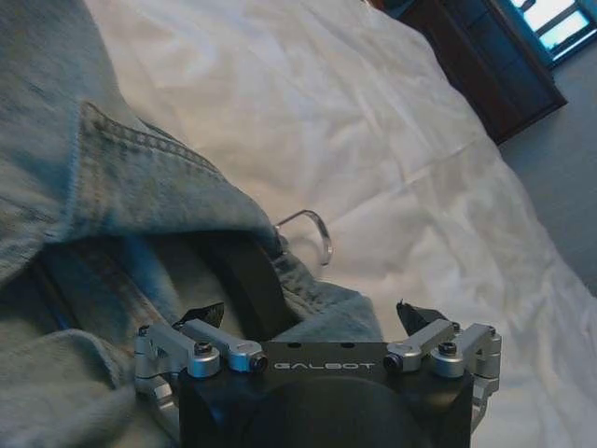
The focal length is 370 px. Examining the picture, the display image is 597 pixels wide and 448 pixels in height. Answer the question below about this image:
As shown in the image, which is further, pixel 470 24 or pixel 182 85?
pixel 470 24

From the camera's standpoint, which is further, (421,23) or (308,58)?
(421,23)

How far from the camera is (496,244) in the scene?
2.296ft

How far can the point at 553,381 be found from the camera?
551 millimetres

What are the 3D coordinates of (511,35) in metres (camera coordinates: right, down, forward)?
(1.345, -1.184, 2.234)

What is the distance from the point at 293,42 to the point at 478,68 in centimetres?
240.0

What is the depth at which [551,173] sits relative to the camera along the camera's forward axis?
8.908ft

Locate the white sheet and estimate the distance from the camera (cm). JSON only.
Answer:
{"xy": [354, 122], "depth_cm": 45.8}

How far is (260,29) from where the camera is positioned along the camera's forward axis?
16.82 inches

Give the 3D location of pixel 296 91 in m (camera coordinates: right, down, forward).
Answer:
(0.002, -0.153, 0.415)

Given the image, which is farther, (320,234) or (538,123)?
(538,123)

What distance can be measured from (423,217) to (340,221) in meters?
0.160

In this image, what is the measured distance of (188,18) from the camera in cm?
35.5

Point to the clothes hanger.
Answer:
(250, 286)

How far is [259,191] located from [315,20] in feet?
1.296

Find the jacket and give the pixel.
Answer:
(113, 177)

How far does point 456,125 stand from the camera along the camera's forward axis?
904 mm

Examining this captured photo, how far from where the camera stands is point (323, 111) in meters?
0.430

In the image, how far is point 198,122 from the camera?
30.8 cm

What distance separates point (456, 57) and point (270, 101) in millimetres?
2532
